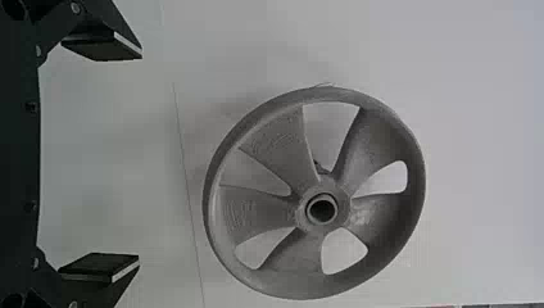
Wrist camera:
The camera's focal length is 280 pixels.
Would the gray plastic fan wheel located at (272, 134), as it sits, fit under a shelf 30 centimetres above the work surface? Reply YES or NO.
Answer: YES
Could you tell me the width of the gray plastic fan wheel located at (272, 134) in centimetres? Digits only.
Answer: 27
